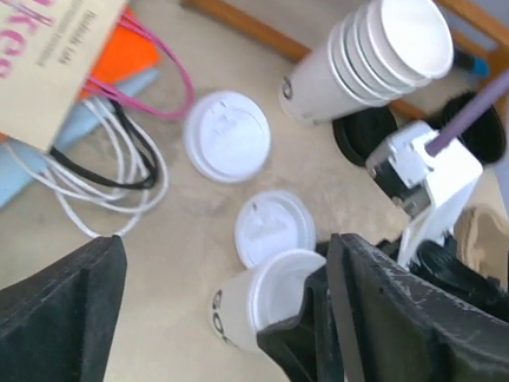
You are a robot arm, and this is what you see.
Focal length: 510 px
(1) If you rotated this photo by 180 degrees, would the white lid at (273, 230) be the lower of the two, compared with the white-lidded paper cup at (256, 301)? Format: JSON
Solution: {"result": "yes"}
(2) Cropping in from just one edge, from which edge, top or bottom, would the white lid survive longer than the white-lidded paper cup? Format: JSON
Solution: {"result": "bottom"}
